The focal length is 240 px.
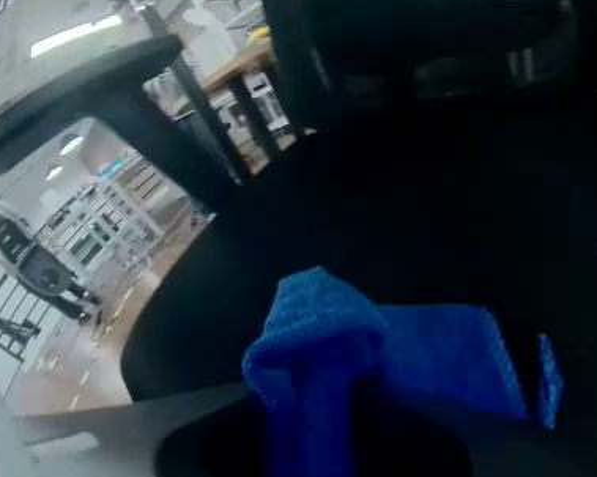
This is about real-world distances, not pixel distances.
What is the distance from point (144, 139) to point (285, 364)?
0.295 metres

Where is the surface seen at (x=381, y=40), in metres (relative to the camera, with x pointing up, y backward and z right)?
(0.245, -0.238, 0.096)

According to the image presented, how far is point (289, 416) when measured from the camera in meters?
0.073

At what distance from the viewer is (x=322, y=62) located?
285 millimetres

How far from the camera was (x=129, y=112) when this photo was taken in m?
0.233

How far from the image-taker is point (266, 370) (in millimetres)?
77

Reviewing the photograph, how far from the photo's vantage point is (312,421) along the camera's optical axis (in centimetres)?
7.2

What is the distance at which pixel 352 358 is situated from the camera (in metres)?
0.080

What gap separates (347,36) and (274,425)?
0.375 metres

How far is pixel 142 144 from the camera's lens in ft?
0.819

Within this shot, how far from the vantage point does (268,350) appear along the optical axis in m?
0.076

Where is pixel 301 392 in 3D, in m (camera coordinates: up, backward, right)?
(-0.056, -0.077, 0.000)

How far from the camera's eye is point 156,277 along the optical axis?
1.638 m

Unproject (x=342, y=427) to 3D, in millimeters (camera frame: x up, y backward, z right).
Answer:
(-70, -72, 15)
